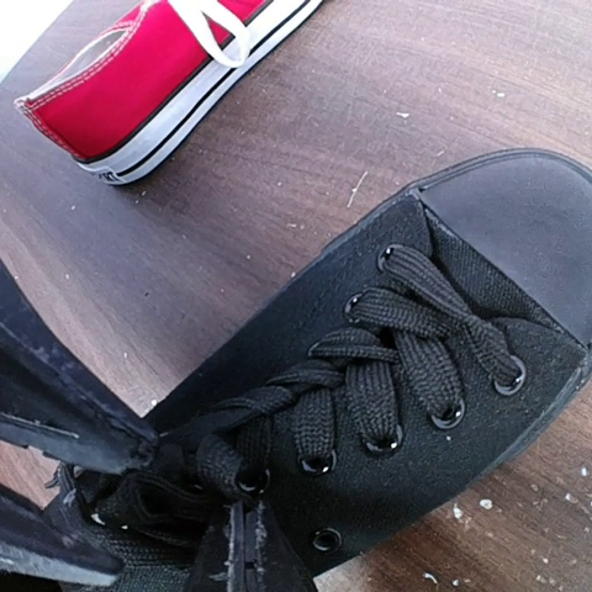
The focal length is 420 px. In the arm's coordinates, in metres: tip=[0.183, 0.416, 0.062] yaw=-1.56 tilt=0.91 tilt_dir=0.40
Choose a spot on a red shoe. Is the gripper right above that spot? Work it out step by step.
Red shoe: pixel (139, 86)
Spot straight below the gripper: (307, 499)
Offset right in the picture ≈ -0.054 m
Offset up in the picture ≈ 0.182 m
Picture right, in the arm's axes = (cos(yaw), sin(yaw)) = (cos(-1.56), sin(-1.56)) = (0.011, -1.000)
Picture up, in the arm's axes = (-sin(yaw), cos(yaw)) = (1.000, 0.011)
Move = offset right × picture right + offset up × picture up = -0.054 × (0.011, -1.000) + 0.182 × (1.000, 0.011) = (0.181, 0.056) m
Target = tip + move = (0.183, 0.416) + (0.181, 0.056) = (0.364, 0.472) m
Distance to move = √(0.181² + 0.056²) = 0.189 m
Lined up (within 0.02 m)? 0.189 ≥ 0.02, so no
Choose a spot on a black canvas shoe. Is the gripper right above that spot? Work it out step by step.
Black canvas shoe: pixel (449, 323)
Spot straight below the gripper: (307, 499)
Offset right in the picture ≈ 0.052 m
Offset up in the picture ≈ 0.042 m
Picture right, in the arm's axes = (cos(yaw), sin(yaw)) = (cos(-1.56), sin(-1.56)) = (0.011, -1.000)
Picture up, in the arm's axes = (-sin(yaw), cos(yaw)) = (1.000, 0.011)
Move = offset right × picture right + offset up × picture up = 0.052 × (0.011, -1.000) + 0.042 × (1.000, 0.011) = (0.043, -0.052) m
Target = tip + move = (0.183, 0.416) + (0.043, -0.052) = (0.226, 0.364) m
Distance to move = √(0.043² + (-0.052)²) = 0.067 m
Lined up (within 0.02 m)? 0.067 ≥ 0.02, so no
